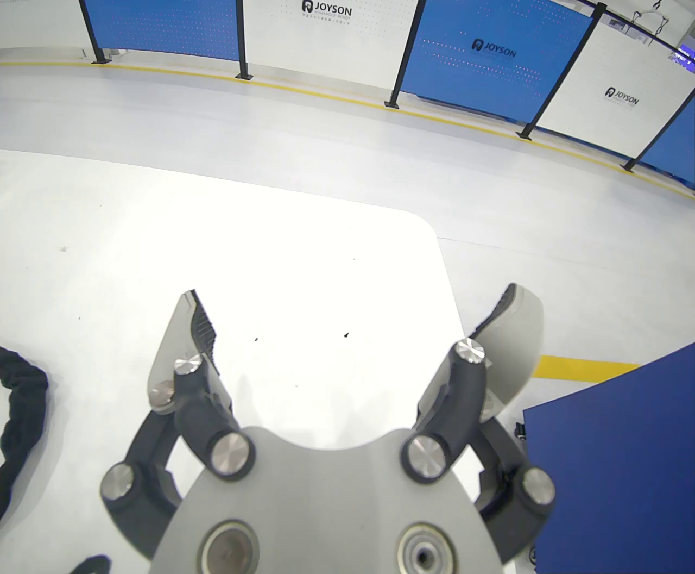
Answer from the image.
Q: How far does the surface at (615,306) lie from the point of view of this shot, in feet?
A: Around 4.1 feet
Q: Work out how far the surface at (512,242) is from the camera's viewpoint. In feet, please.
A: Around 4.8 feet
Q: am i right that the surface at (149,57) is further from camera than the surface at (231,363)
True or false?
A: True
